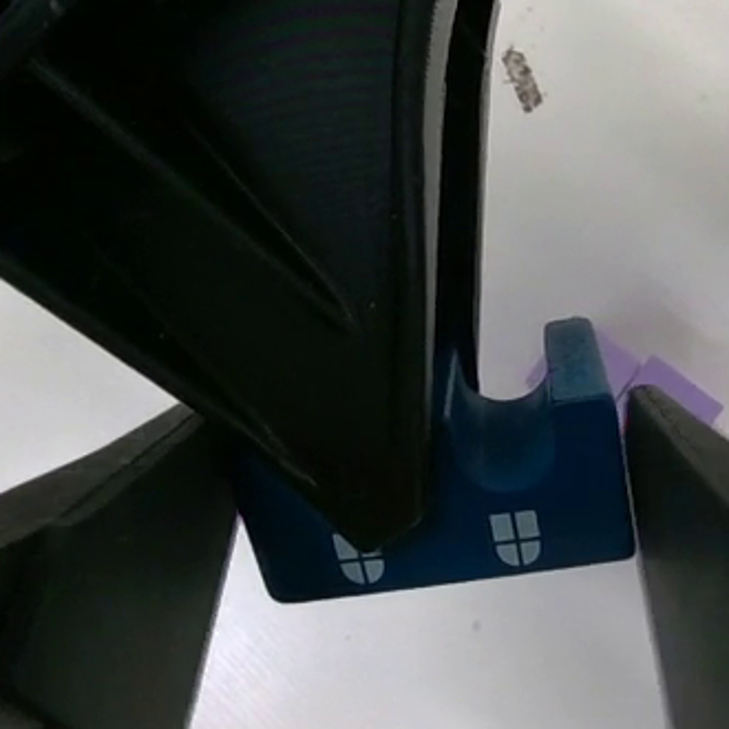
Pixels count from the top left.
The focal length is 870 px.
(1) Relative to my fingertips, how far to the side is the dark blue notched block? Measure in metres.
Solution: 0.015m to the right.
